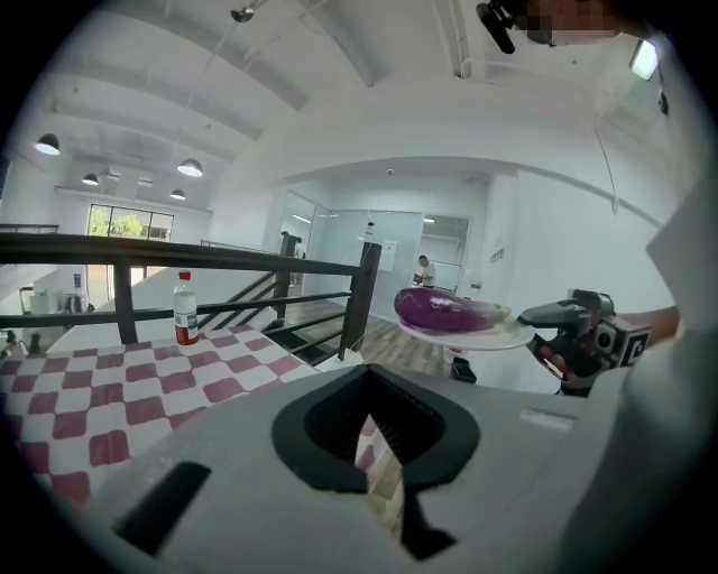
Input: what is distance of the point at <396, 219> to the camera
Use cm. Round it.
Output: 366 cm
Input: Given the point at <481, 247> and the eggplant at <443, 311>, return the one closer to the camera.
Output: The eggplant at <443, 311>
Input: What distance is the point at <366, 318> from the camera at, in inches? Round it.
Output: 72 in
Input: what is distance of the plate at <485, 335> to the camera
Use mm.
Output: 159 mm
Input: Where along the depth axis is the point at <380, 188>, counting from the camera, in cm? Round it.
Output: 368 cm
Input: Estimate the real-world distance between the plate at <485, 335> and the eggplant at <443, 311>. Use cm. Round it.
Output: 6 cm
